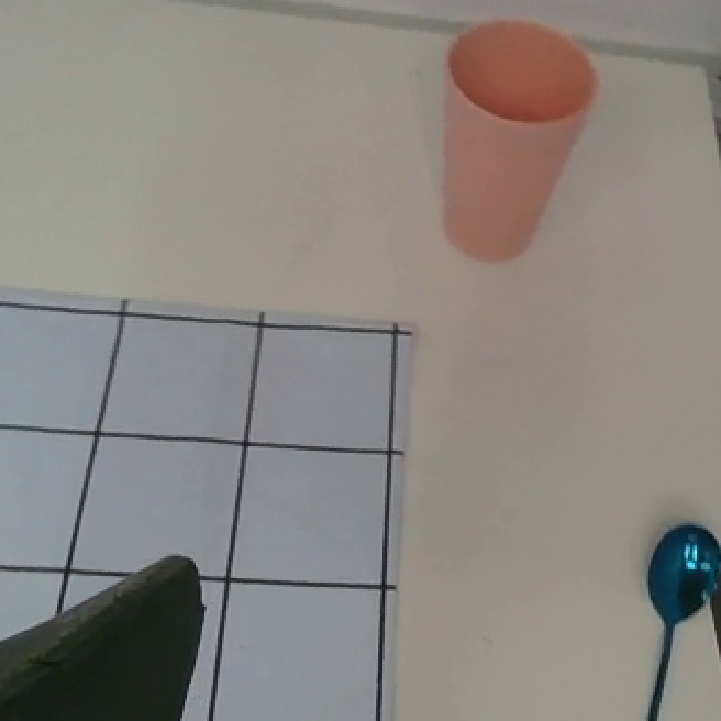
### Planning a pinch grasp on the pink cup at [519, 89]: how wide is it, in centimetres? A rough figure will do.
7 cm

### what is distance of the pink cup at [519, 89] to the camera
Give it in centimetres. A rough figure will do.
52 cm

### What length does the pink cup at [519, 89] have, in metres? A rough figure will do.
0.14 m

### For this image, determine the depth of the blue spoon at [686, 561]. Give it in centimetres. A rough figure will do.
47 cm

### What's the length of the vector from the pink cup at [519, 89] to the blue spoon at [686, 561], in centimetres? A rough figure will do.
30 cm

